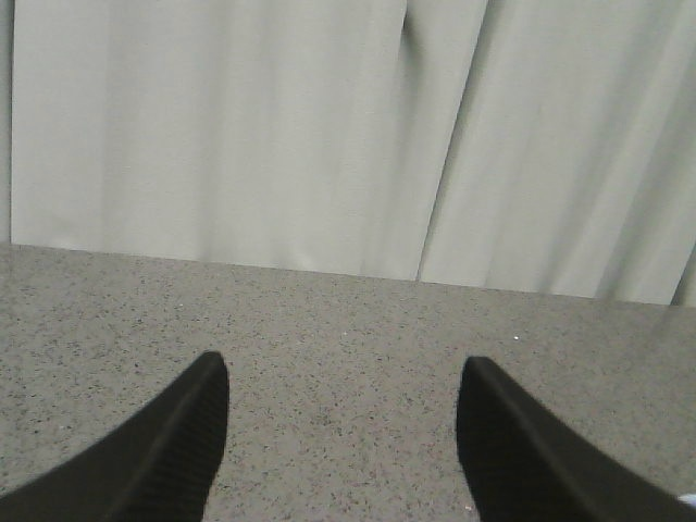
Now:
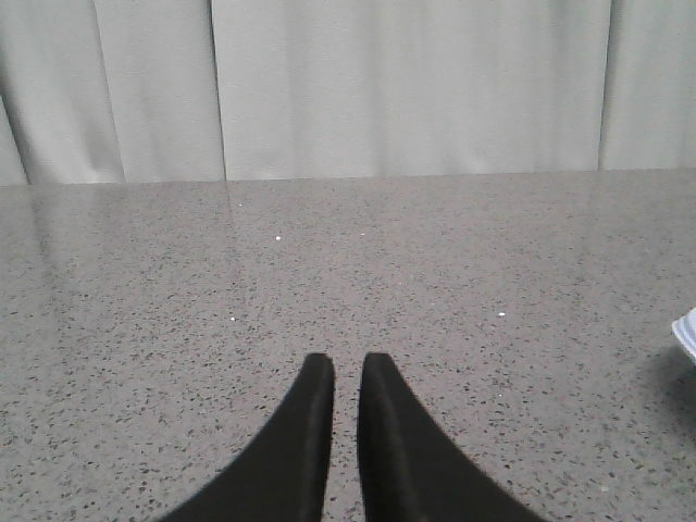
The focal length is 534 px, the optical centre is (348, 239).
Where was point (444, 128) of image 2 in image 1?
[277, 220]
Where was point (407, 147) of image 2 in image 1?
[236, 231]
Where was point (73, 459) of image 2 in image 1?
out of view
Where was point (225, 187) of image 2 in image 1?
[7, 250]
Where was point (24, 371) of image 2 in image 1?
out of view
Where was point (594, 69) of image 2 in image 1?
[427, 194]
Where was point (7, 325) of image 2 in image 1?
out of view
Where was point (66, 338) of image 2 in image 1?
out of view
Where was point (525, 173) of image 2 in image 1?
[350, 277]
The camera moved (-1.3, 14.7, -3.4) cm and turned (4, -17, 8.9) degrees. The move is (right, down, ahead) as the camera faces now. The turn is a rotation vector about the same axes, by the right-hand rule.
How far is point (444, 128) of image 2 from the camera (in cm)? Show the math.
Match in image 1: (277, 220)
Lens distortion: small
With the camera's turn undone = (277, 220) rotated by (-4, 17, -8.9) degrees = (437, 256)
Shift in y = 256 − 128 = 128 px
Pixels from centre = 256 − 239 = 17 px
Depth = (focal length × move down − pixels from centre × move ahead) / shift = (534 × 14.7 − 17 × (-3.4)) / 128 = (7849.8 − (-57.8)) / 128 = 7907.6 / 128 = 61.8 cm
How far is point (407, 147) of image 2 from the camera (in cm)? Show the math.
Match in image 1: (236, 231)
Lens distortion: small
With the camera's turn undone = (236, 231) rotated by (-4, 17, -8.9) degrees = (399, 273)
Shift in y = 273 − 147 = 126 px
Pixels from centre = 273 − 239 = 34 px
Depth = (focal length × move down − pixels from centre × move ahead) / shift = (534 × 14.7 − 34 × (-3.4)) / 126 = (7849.8 − (-115.6)) / 126 = 7965.4 / 126 = 63.2 cm
